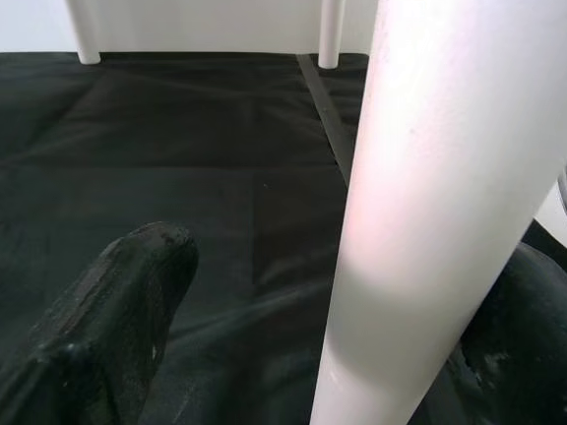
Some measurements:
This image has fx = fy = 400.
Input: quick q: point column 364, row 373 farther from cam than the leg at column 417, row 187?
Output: yes
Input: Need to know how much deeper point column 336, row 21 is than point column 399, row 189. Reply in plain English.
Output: The extra depth of point column 336, row 21 over point column 399, row 189 is 18.1 inches.
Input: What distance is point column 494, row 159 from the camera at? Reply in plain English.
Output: Point column 494, row 159 lies at roughly 2.2 inches from the camera.
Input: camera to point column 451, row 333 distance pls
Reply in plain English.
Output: From the viewpoint of this photo, point column 451, row 333 is 3.0 inches away.
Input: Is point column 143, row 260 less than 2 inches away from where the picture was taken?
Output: no
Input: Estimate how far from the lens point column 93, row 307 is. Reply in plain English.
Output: The camera sees point column 93, row 307 at a depth of 2.4 inches.
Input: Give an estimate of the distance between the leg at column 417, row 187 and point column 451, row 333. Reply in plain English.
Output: The distance of the leg at column 417, row 187 from point column 451, row 333 is about 1.3 inches.
